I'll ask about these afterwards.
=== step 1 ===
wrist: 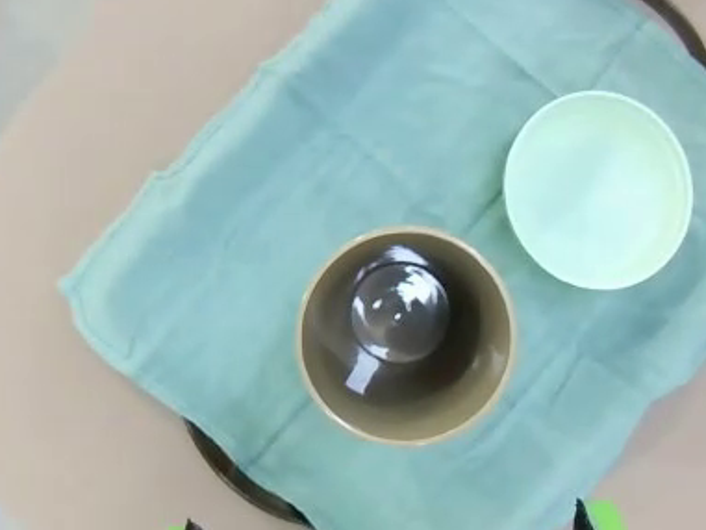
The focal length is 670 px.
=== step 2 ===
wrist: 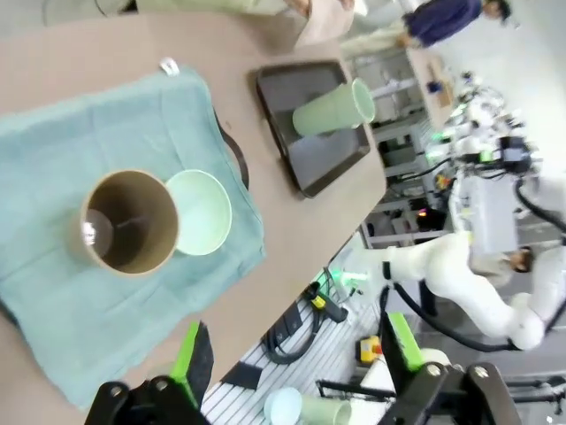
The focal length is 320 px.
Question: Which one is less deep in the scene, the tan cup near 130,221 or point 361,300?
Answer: the tan cup near 130,221

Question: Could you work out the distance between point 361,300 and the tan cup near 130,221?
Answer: 33.4 inches

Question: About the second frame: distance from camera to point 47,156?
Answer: 12.0 inches

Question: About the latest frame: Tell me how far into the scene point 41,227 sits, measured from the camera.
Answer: 11.6 inches

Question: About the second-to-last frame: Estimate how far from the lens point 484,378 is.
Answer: 11.0 inches

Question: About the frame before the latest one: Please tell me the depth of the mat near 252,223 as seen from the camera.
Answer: 16.5 inches

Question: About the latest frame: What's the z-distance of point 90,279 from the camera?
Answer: 13.3 inches

